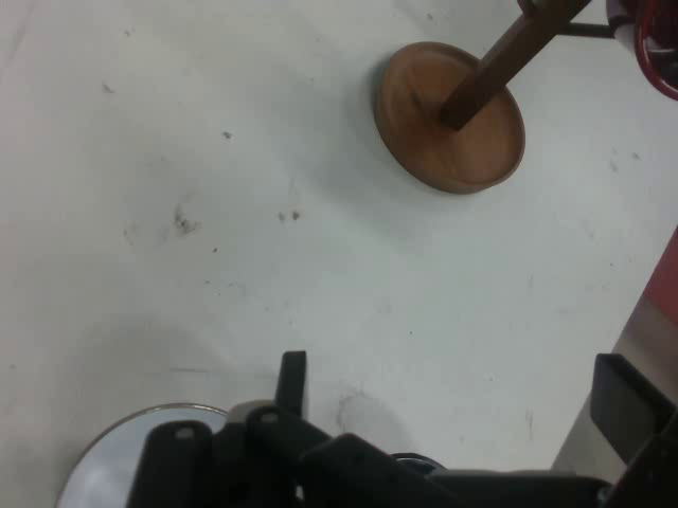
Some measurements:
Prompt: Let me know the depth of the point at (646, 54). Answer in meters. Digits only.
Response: 0.396

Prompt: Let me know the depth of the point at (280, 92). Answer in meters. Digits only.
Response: 0.528

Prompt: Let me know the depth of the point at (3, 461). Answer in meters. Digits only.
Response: 0.355

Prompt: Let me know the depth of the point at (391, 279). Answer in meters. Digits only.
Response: 0.502

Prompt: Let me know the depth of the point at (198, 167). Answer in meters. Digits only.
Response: 0.471

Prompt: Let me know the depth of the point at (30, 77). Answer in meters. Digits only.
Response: 0.444

